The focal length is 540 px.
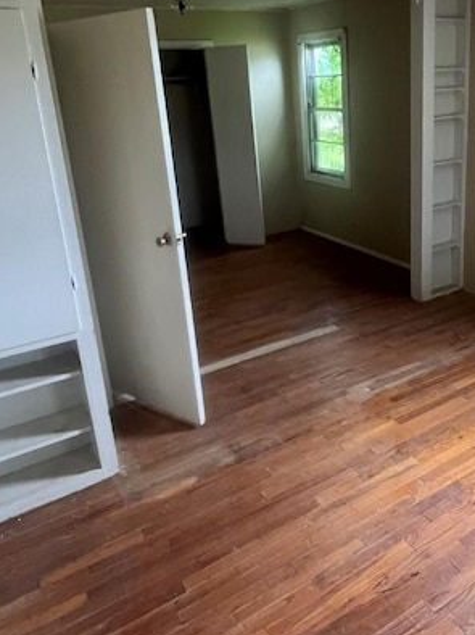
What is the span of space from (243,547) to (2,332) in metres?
1.25

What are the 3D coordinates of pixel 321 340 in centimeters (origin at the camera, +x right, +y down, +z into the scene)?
(60, 14, 365)

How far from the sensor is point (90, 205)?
284cm

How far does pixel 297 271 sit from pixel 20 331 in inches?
117

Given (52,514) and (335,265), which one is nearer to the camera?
(52,514)

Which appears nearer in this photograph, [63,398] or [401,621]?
[401,621]

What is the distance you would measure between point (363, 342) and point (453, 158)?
159 cm

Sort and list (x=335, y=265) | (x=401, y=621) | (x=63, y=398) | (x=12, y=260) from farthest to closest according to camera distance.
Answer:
1. (x=335, y=265)
2. (x=63, y=398)
3. (x=12, y=260)
4. (x=401, y=621)

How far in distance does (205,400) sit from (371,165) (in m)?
2.88

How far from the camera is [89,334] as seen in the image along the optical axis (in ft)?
8.18

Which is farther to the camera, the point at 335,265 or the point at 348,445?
the point at 335,265

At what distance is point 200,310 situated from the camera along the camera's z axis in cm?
435

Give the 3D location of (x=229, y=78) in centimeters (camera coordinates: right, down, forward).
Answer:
(-6, -245, 528)

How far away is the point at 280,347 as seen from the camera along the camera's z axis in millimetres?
3648

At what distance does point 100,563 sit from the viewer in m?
2.26

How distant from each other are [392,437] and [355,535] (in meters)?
0.62

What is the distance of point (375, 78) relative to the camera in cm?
442

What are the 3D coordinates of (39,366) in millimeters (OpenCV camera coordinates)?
(-858, 192, 2691)

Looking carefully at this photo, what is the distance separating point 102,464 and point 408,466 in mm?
1383

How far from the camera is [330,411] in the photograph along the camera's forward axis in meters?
2.90

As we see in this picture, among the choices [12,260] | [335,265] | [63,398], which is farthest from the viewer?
[335,265]

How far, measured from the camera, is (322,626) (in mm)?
1850

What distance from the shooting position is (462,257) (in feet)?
13.3
